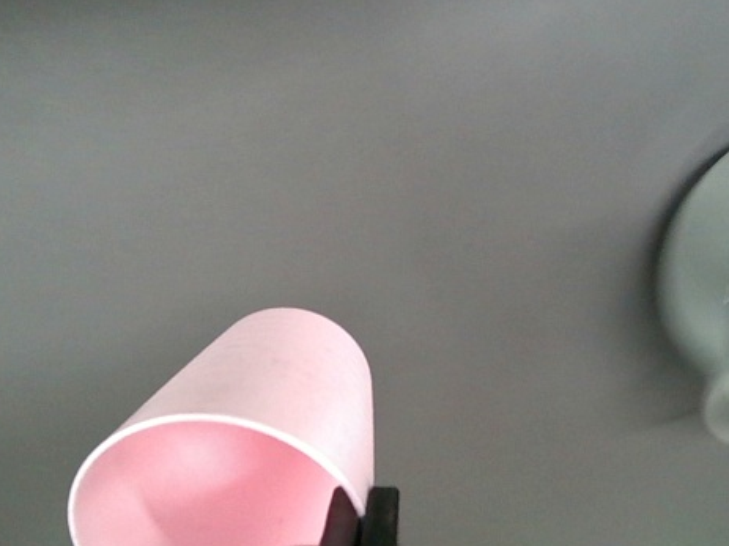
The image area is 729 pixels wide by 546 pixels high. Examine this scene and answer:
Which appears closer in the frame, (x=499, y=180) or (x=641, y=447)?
(x=499, y=180)

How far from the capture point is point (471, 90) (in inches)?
20.36

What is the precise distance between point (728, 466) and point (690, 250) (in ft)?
0.91

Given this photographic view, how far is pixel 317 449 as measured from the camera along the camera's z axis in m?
0.13

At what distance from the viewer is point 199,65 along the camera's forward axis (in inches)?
20.12

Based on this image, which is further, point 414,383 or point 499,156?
point 414,383

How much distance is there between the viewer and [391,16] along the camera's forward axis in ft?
1.65

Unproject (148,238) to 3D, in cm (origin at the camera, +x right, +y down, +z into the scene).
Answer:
(-18.8, -3.0, 54.6)

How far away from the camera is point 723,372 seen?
0.47 metres

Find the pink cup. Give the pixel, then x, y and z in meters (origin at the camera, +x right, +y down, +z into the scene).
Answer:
[235, 447], at (-0.041, 0.056, 0.193)

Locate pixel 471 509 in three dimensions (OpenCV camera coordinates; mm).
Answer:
(113, 249, 621)

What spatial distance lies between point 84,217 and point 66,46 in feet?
0.45

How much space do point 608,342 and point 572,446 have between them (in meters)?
0.12

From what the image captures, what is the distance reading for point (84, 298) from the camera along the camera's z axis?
558 millimetres

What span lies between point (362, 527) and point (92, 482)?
0.221 ft

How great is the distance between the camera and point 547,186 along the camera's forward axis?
0.54 m

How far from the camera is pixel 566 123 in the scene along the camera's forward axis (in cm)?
52.4

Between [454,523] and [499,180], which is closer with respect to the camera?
[499,180]
